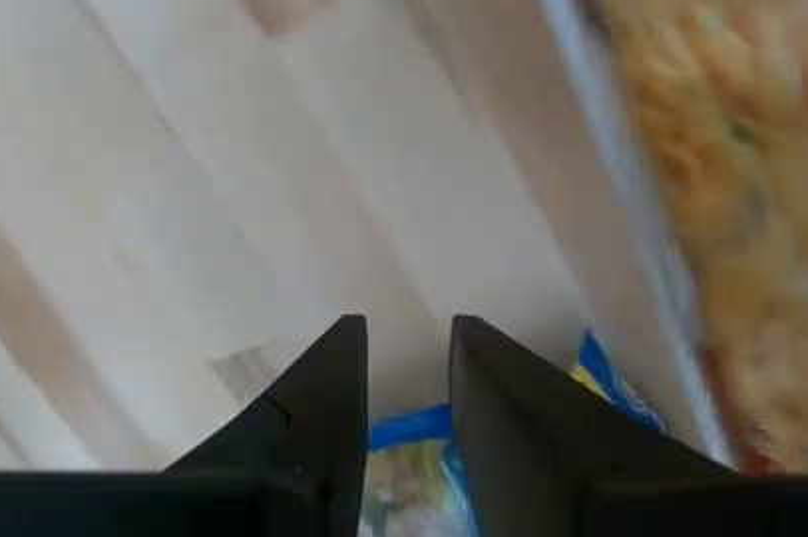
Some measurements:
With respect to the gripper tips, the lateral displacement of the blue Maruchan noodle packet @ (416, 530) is 0.5 inches to the right.
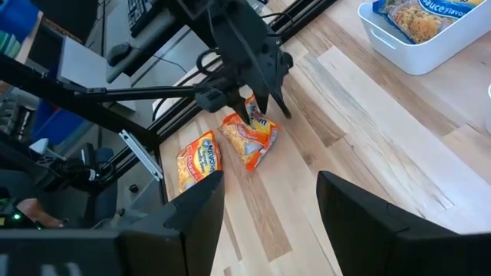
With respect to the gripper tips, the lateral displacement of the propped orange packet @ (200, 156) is 4.5 inches to the left.
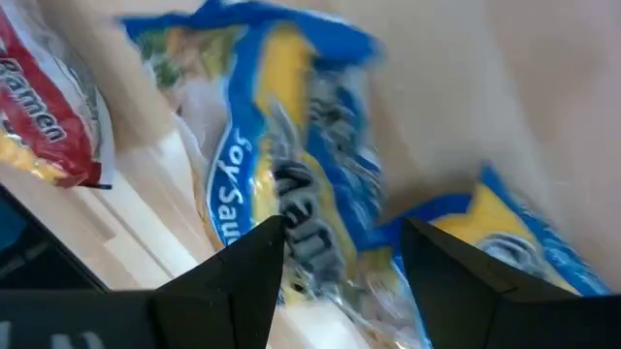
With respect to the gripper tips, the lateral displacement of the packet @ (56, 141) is 4.8 inches to the left.
